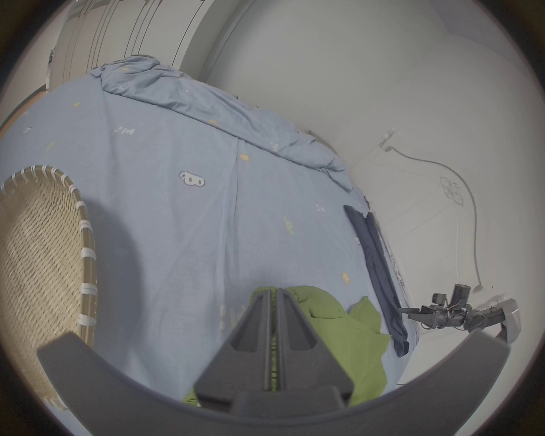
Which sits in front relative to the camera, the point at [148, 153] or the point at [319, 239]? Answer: point at [148, 153]
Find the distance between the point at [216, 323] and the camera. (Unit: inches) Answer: 6.3
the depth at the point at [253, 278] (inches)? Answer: 9.0
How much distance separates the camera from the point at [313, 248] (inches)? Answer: 14.1
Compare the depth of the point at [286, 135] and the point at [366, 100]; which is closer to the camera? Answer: point at [286, 135]
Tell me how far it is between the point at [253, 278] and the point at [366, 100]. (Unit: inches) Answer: 74.6
